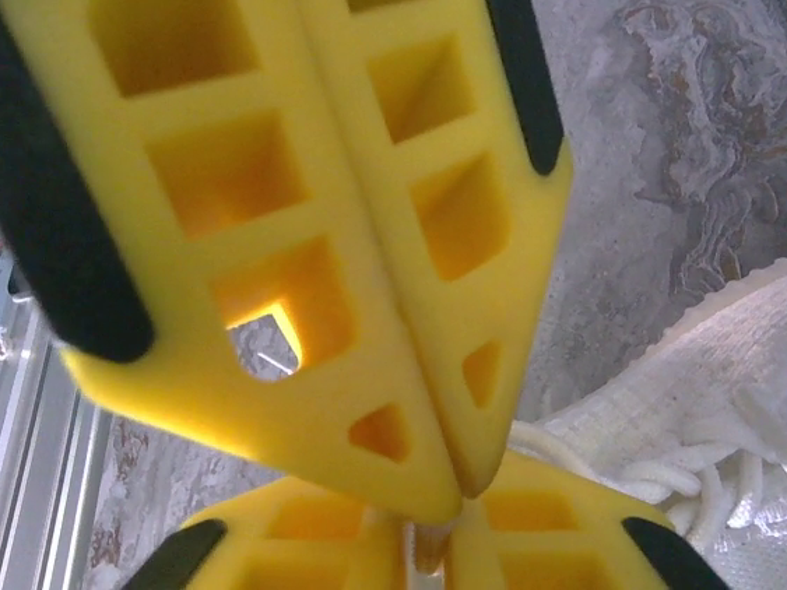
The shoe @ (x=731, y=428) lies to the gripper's right.
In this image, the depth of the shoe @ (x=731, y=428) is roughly 4.9 in.
